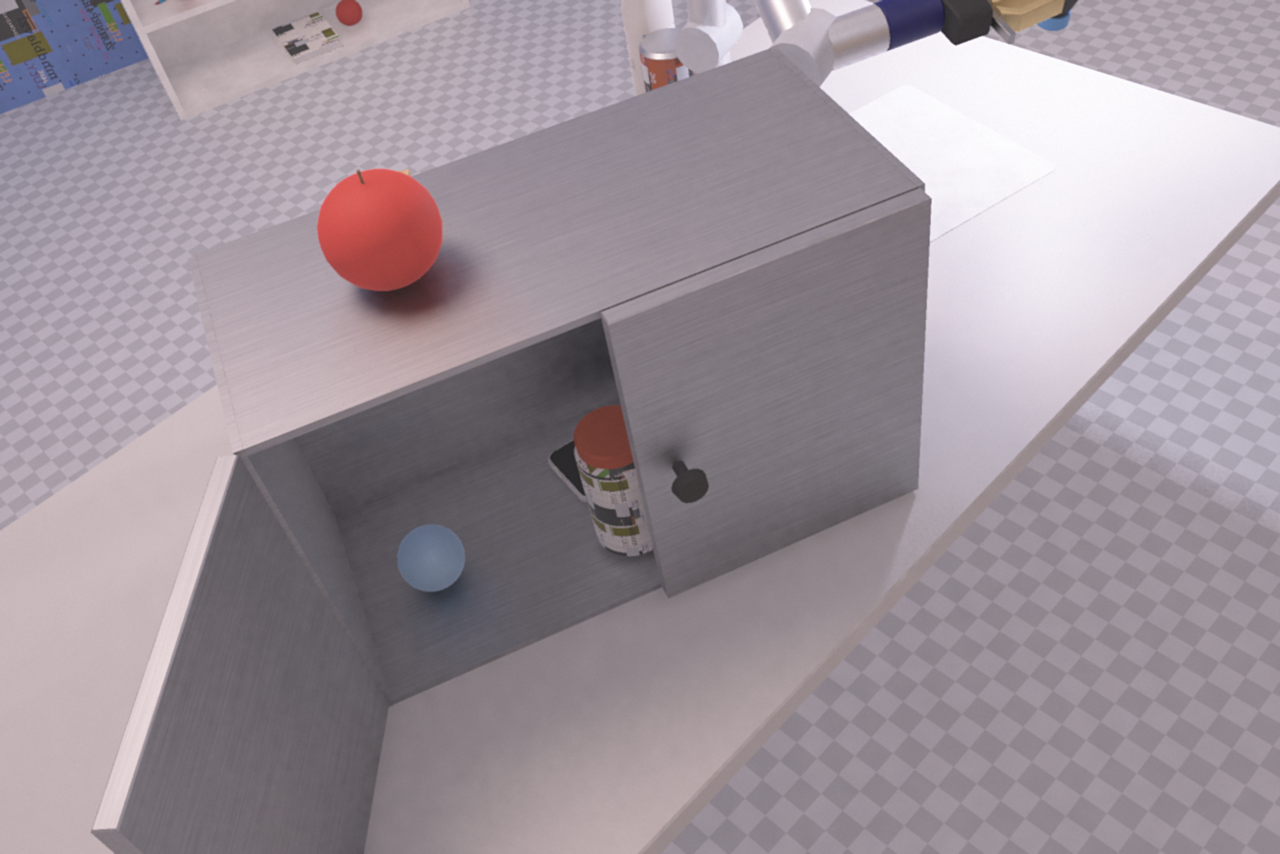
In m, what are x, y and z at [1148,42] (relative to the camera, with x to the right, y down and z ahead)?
(1.084, -0.820, 2.495)

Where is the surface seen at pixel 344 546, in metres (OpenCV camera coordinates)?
(-0.266, 0.108, 1.054)

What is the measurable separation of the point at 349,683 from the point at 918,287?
19.84 inches

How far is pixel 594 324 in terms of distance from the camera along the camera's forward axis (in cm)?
105.7

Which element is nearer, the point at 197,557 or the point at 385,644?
the point at 197,557

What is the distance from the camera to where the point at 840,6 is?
5.201ft

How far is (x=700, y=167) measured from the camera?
84.6 centimetres

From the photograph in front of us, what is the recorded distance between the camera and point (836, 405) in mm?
890

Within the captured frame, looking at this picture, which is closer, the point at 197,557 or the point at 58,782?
the point at 197,557

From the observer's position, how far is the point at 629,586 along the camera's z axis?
97.9cm

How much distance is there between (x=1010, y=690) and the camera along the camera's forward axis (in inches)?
60.30

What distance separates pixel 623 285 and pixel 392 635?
393 millimetres

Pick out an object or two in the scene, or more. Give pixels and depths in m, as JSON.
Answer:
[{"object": "ball", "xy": [431, 558], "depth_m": 0.966}]

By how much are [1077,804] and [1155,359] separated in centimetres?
79.3

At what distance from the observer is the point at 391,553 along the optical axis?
104.0 cm

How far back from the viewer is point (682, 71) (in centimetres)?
134.5

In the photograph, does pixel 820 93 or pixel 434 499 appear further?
pixel 434 499

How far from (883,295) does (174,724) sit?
0.532 meters
